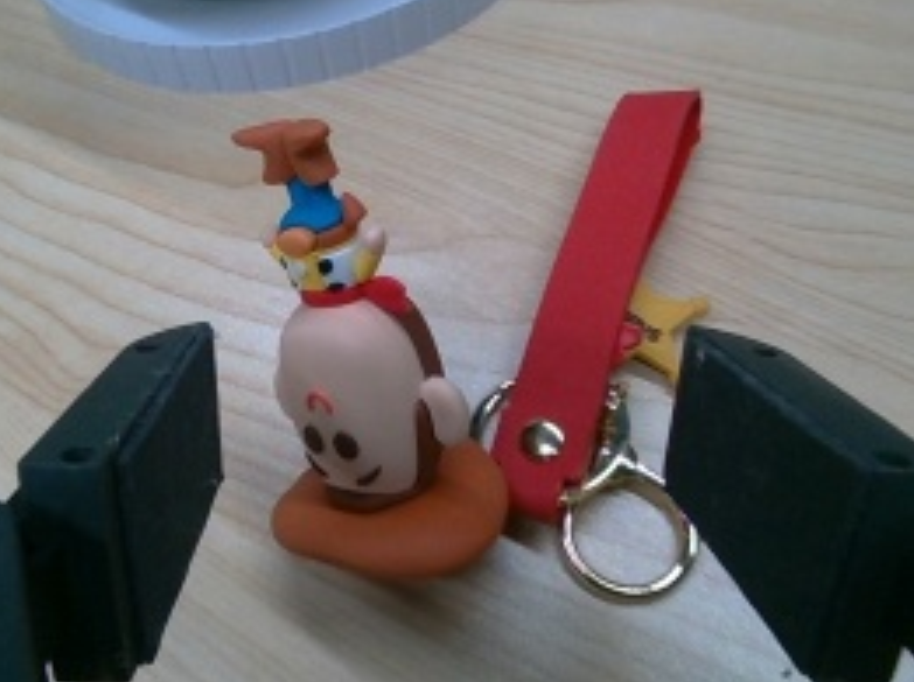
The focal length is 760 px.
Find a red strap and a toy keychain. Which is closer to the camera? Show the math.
Red strap: pixel (649, 134), depth ~ 16.5 cm
Toy keychain: pixel (393, 508), depth ~ 12.2 cm
Depths: 12.2 < 16.5
Answer: toy keychain
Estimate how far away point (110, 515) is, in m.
0.069
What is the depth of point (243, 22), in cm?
20.6
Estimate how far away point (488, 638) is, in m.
0.128
